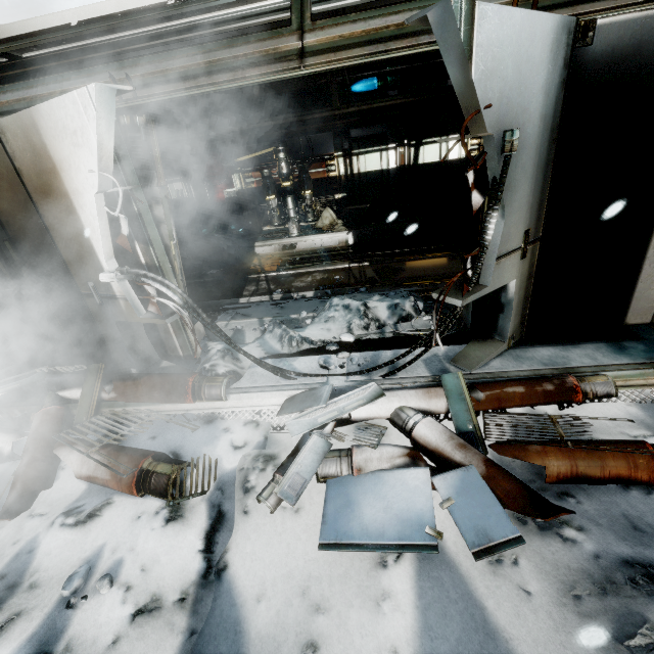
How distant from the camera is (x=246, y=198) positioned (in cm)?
1113

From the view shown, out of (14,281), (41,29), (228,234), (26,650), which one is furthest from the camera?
(228,234)

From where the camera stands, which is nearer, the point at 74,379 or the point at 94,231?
the point at 94,231

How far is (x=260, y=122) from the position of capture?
8938 millimetres

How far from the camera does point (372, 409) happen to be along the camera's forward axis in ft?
9.91

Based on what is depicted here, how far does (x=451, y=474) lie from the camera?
2322mm

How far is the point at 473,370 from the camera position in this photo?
10.4ft

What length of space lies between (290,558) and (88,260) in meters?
3.22

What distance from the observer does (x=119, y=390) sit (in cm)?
359

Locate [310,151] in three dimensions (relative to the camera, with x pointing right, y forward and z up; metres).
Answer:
(-0.53, 10.31, 5.53)

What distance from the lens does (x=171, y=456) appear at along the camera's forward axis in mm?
3021

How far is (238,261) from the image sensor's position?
9883 mm

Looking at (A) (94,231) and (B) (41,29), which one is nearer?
(A) (94,231)

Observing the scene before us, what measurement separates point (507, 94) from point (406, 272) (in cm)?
507

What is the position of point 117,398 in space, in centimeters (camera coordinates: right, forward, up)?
(-232, 361, -78)

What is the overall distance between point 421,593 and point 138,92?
4.63 m

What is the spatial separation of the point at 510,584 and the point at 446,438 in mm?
917

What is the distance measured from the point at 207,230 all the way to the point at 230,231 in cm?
102

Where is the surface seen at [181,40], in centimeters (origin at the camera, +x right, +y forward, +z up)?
(-187, 421, 369)

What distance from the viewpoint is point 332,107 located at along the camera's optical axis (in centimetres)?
862

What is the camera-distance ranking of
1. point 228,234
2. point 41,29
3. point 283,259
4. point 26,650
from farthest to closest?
point 228,234, point 283,259, point 41,29, point 26,650

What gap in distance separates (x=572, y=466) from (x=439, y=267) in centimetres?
551

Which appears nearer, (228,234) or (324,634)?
(324,634)
